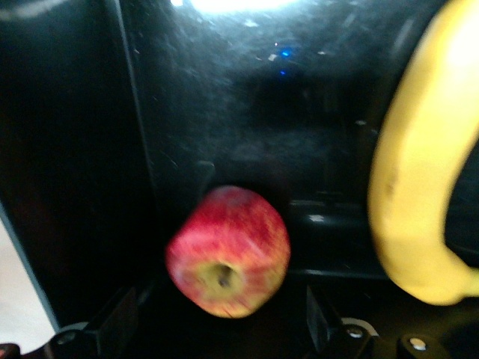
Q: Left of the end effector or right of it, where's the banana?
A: right
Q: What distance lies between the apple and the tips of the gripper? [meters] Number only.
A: 0.028
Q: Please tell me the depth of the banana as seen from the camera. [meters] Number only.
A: 0.135
